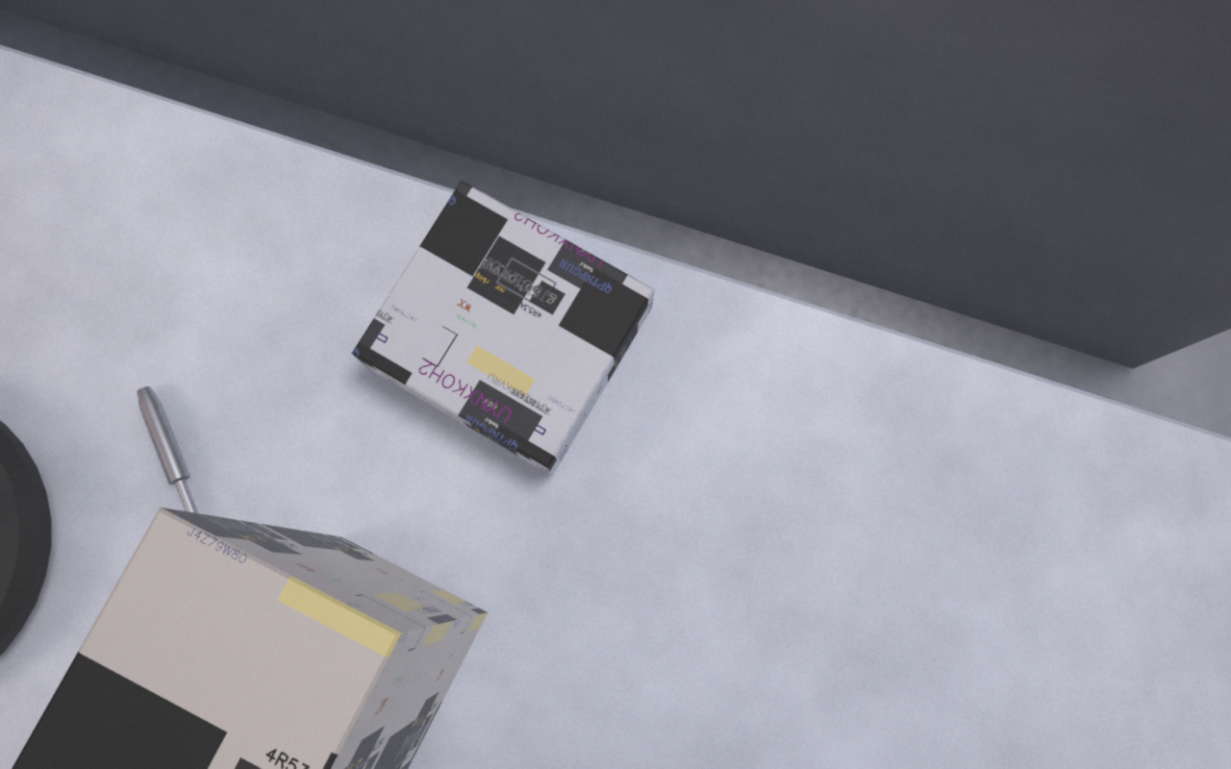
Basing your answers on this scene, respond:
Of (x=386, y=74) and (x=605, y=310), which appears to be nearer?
(x=605, y=310)

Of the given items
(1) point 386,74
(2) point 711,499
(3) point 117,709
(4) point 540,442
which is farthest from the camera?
(1) point 386,74

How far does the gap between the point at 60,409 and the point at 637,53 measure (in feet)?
1.812

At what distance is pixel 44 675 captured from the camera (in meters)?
0.405

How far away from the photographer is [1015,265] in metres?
1.020

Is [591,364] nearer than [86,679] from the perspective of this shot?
No

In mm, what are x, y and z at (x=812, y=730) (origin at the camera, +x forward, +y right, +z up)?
(402, 69, -122)

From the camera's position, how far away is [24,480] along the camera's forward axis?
15.79 inches

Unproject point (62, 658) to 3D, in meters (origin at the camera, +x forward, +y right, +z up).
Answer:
(0.406, -0.196, -0.098)

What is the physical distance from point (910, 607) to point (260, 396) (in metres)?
0.249

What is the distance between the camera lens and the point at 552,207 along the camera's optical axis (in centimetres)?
121.7

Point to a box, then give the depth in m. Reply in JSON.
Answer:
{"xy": [506, 327], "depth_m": 0.396}

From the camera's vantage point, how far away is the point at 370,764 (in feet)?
0.976

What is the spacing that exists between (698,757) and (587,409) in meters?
0.128

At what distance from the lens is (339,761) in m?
0.246

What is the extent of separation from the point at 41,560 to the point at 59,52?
1.030 metres

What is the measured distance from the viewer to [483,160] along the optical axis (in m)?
1.217

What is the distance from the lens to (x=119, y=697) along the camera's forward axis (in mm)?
241
